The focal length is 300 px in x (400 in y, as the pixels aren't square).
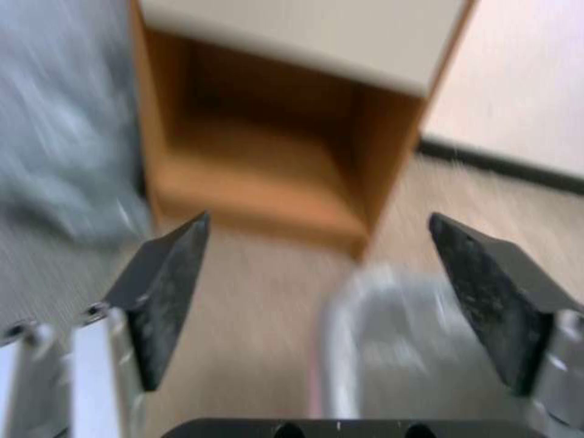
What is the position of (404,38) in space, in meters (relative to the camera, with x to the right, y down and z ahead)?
(0.133, -0.160, 0.352)

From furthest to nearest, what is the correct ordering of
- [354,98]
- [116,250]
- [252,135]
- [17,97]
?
[354,98] → [252,135] → [116,250] → [17,97]

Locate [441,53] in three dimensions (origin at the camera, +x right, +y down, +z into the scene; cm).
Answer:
(18.3, -15.0, 36.0)

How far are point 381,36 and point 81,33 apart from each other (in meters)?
0.392

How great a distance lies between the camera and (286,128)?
63.8cm

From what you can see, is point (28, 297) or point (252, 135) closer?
point (28, 297)

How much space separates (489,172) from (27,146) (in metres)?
1.098

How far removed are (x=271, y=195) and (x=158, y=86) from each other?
214 mm

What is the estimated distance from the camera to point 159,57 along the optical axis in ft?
1.392

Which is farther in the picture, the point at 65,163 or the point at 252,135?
the point at 252,135

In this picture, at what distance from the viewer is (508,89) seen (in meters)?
0.768

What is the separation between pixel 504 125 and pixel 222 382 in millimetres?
889

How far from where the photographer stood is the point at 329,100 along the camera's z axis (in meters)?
0.709

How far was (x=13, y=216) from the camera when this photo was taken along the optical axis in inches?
17.82

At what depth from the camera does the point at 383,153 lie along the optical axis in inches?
19.66

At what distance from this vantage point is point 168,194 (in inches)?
18.84

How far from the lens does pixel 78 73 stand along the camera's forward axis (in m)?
0.402

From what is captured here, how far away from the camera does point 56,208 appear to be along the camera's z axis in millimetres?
413

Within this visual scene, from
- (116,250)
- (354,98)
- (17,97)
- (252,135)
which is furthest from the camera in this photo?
(354,98)

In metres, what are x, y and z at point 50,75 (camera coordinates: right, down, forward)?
(-0.320, -0.141, 0.390)

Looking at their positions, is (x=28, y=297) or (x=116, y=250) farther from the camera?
(x=116, y=250)

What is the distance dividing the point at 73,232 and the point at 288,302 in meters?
0.348

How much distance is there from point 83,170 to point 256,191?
0.830 ft
